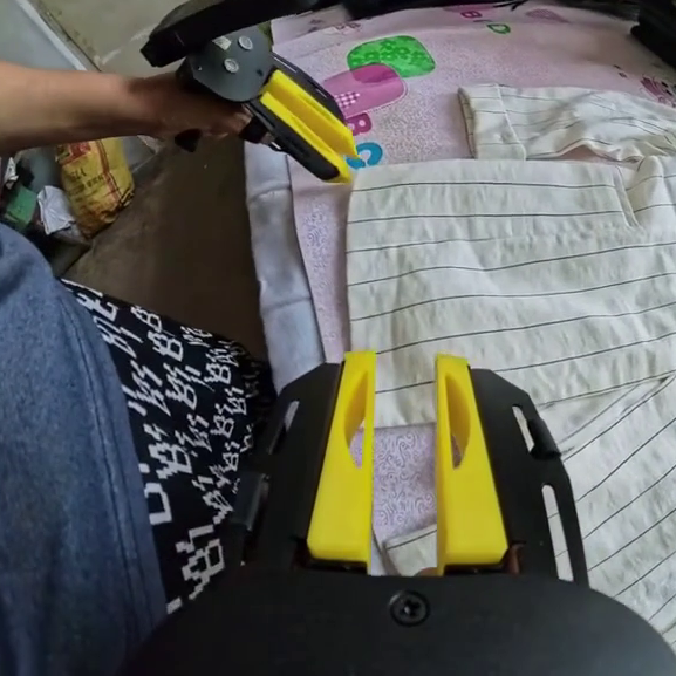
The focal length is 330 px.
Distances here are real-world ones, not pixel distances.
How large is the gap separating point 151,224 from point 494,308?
6.647ft

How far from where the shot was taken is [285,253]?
1.262ft

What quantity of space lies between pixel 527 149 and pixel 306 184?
28.8 centimetres

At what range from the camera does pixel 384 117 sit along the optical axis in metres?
0.416

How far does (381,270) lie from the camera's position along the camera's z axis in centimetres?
32.2

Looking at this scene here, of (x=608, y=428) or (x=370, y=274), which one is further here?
(x=370, y=274)

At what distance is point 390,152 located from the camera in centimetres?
39.2

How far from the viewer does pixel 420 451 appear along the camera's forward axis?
263 mm

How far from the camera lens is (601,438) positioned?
0.216m

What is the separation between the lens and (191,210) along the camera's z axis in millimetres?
1649

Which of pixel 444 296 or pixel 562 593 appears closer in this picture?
pixel 562 593

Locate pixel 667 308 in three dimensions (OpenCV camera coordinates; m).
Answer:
(0.336, -0.036, 0.227)

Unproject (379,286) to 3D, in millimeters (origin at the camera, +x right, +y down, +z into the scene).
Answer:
(39, -50, 315)

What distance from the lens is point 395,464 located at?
266 millimetres

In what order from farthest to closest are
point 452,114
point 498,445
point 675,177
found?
point 452,114
point 675,177
point 498,445

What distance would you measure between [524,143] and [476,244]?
18.8 centimetres

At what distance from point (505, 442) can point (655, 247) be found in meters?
0.376

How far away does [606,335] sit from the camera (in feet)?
0.786

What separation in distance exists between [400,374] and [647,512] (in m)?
0.266

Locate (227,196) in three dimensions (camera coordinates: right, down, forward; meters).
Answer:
(-0.583, -0.716, 1.582)

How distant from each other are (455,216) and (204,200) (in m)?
1.676

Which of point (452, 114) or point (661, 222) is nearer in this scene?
point (661, 222)

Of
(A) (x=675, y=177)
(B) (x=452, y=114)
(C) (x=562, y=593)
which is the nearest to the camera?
(C) (x=562, y=593)
